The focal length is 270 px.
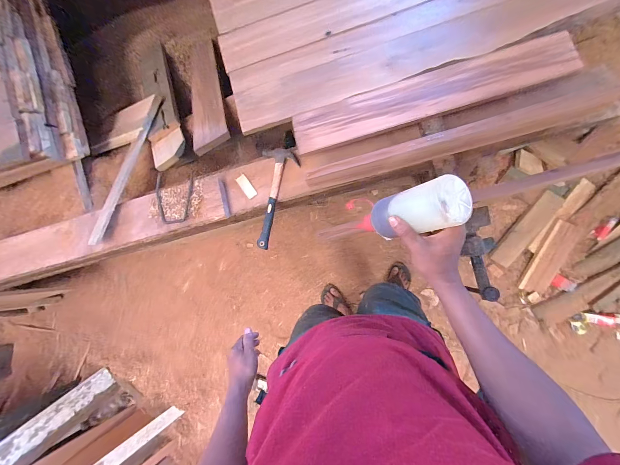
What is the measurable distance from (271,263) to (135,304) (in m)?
0.92

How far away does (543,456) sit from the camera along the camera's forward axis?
0.968 feet

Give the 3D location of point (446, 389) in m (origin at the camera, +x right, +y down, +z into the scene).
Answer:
(0.162, 0.186, 0.325)

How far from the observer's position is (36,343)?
1660 millimetres

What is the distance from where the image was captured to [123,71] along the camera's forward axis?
4.044ft

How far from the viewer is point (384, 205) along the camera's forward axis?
44.2cm

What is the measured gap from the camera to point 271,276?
151.8cm

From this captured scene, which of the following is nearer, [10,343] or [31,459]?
[31,459]

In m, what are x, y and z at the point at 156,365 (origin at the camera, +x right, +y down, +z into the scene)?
(-0.915, 0.793, 1.639)

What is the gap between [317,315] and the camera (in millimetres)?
745

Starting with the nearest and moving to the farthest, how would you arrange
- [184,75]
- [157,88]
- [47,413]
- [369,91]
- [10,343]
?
[369,91] < [157,88] < [184,75] < [47,413] < [10,343]

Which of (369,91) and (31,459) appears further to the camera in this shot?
(31,459)

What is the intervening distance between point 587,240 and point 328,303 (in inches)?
52.11

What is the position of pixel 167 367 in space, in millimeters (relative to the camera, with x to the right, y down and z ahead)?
(-848, 800, 1632)

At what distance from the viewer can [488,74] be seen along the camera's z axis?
0.65 meters

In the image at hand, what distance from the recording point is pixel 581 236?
1340 millimetres

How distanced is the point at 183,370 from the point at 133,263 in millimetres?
719

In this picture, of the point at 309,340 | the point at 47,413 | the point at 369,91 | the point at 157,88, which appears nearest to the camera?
the point at 309,340

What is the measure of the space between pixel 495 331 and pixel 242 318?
4.523 feet

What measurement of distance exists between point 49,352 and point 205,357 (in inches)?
39.04

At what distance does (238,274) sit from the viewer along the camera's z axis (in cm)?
157.1

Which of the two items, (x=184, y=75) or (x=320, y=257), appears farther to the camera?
(x=320, y=257)

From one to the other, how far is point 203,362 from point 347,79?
5.255 feet
